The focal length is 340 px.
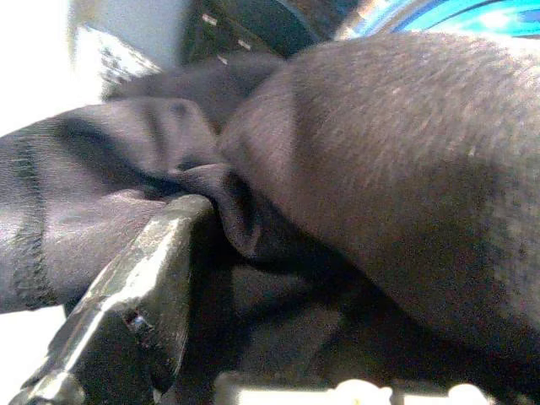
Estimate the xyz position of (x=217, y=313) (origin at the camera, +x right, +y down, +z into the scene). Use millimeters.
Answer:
(-15, 32, 95)

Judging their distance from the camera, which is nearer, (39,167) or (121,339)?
(121,339)

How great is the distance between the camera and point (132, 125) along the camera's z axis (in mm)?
102

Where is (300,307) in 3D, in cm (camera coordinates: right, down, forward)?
(0.9, 3.2, 10.1)

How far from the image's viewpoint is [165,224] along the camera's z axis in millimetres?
72

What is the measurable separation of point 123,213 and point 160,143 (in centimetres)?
2.6

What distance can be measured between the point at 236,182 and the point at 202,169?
0.038 feet

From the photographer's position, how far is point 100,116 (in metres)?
0.097

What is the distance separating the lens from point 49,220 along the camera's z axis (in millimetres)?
88

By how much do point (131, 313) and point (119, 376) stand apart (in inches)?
0.42

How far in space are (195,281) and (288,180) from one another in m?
0.032

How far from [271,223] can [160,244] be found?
3.1cm

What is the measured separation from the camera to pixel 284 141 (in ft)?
0.248

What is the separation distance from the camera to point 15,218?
86 millimetres

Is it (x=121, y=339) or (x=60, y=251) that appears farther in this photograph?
(x=60, y=251)

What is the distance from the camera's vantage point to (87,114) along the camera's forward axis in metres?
0.096

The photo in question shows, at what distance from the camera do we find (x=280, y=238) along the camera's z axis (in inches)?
3.50

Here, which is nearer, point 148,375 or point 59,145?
point 148,375

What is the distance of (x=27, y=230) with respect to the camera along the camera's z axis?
85mm

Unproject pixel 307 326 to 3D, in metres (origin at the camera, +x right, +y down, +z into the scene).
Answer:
(0.011, 0.037, 0.098)
